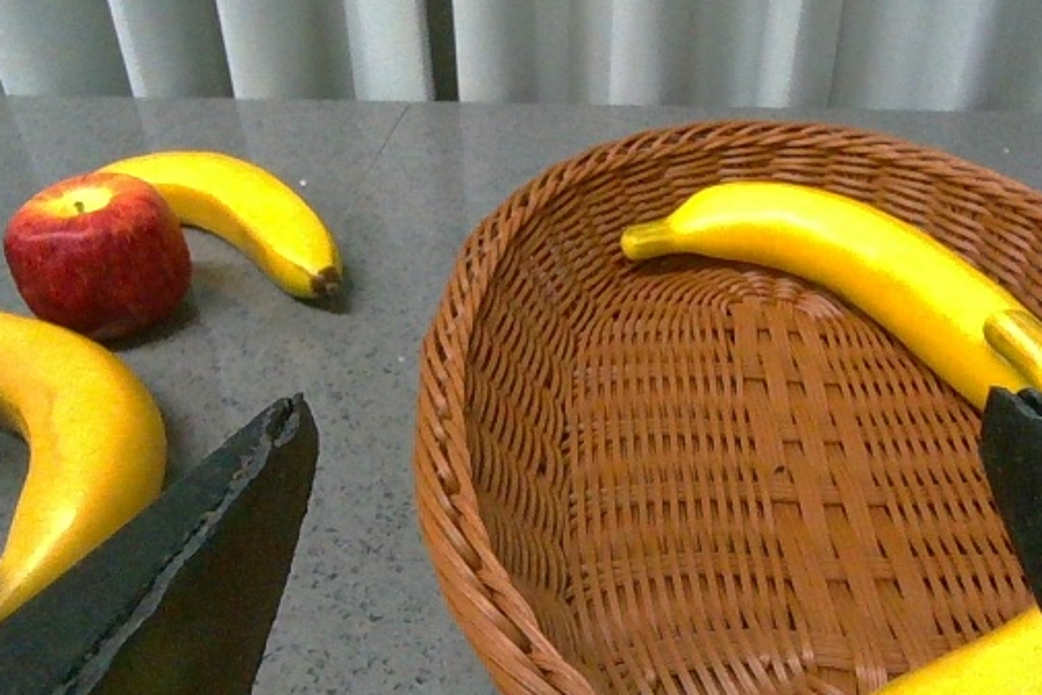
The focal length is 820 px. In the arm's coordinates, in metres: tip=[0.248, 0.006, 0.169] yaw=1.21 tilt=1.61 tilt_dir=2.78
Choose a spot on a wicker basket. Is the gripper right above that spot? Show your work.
Wicker basket: pixel (516, 345)
Where the gripper would land: below the picture
Offset right in the picture ≈ -0.026 m
Offset up in the picture ≈ 0.175 m
Picture right, in the arm's axes = (cos(yaw), sin(yaw)) = (cos(1.21), sin(1.21)) = (0.353, 0.936)
Picture up, in the arm's axes = (-sin(yaw), cos(yaw)) = (-0.936, 0.353)
Move = offset right · picture right + offset up · picture up = -0.026 · (0.353, 0.936) + 0.175 · (-0.936, 0.353) = (-0.173, 0.037) m
New position = tip + move = (0.248, 0.006) + (-0.173, 0.037) = (0.075, 0.043) m
Distance to move = √((-0.173)² + 0.037²) = 0.177 m
Lined up (within 0.02 m)? 0.177 ≥ 0.02, so no
